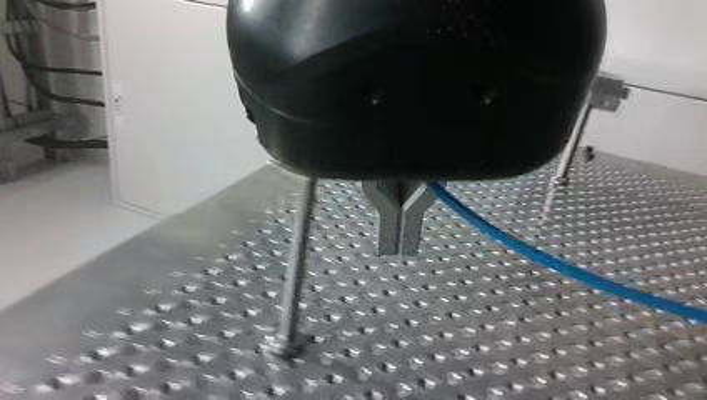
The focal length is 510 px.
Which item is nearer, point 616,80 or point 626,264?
point 626,264

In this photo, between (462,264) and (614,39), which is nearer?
(462,264)

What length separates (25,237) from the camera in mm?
1485

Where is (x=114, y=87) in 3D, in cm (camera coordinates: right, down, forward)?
(-72.7, -37.0, 152.0)

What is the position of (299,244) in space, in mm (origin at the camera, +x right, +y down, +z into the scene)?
(-26, 15, 226)

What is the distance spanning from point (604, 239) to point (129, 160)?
59.71 inches

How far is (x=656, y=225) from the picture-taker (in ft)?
1.51

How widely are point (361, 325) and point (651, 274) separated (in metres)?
0.24

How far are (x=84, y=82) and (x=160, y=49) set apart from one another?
61.2 cm

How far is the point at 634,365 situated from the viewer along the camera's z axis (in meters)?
0.28

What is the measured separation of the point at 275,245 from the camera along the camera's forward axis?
338mm

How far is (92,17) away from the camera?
1717mm

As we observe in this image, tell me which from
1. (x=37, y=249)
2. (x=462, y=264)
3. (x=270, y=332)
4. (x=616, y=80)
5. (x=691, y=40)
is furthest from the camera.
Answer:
(x=37, y=249)

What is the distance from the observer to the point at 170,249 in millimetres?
318

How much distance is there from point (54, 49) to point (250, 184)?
1724 mm

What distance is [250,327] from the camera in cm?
26.3

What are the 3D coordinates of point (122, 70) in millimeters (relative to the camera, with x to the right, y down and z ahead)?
(-684, -409, 1481)

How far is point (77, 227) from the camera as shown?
1.57 metres

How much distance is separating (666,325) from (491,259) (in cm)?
11.4

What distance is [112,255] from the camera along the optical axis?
11.93 inches

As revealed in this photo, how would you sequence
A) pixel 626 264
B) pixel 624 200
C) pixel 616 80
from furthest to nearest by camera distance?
pixel 624 200
pixel 616 80
pixel 626 264

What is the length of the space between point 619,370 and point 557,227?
17.2cm

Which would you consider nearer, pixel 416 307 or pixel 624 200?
pixel 416 307
